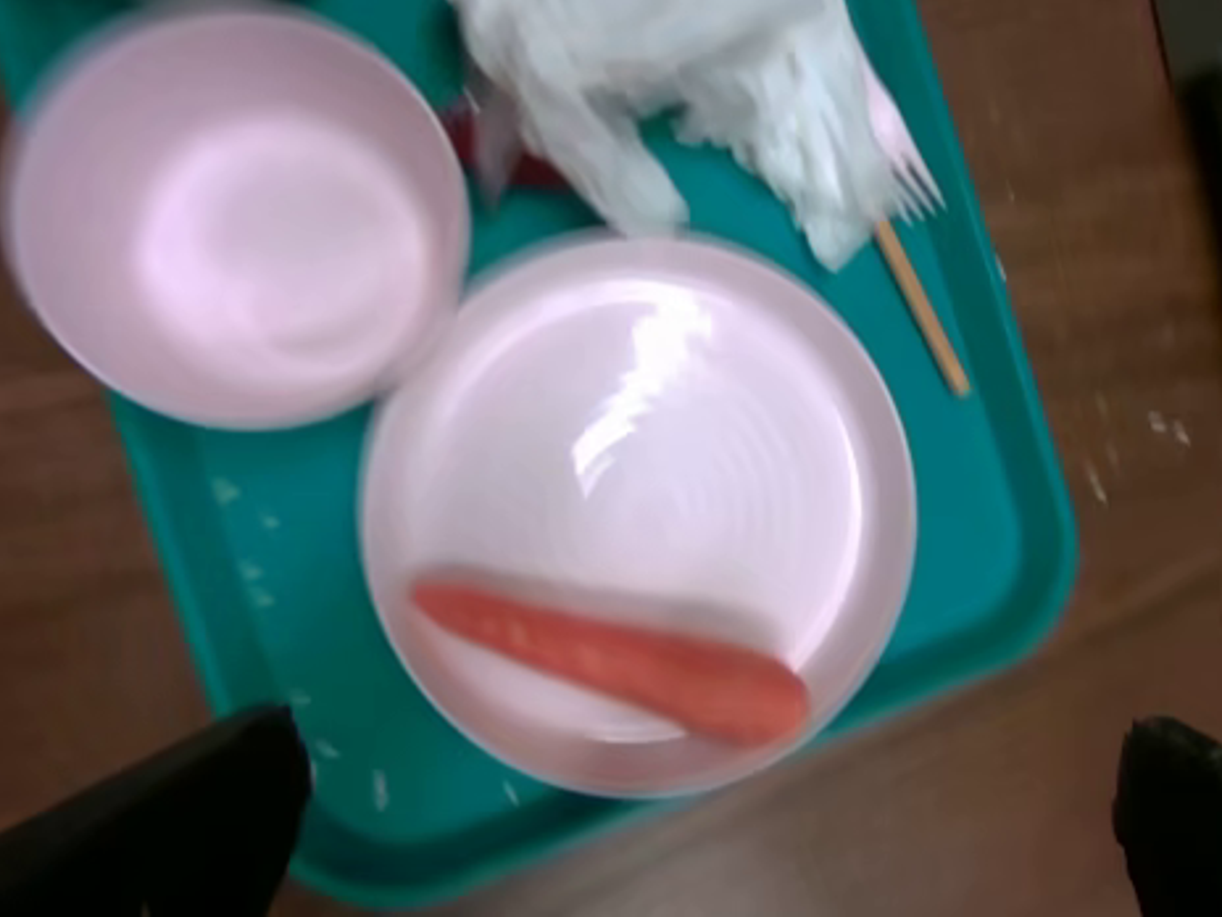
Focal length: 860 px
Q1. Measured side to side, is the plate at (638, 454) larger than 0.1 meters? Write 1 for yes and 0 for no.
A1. 1

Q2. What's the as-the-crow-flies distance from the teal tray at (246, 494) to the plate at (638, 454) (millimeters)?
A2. 130 millimeters

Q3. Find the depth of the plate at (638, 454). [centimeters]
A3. 30.5 centimeters

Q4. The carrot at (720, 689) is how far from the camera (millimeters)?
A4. 278 millimeters

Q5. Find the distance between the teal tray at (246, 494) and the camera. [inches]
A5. 11.0 inches

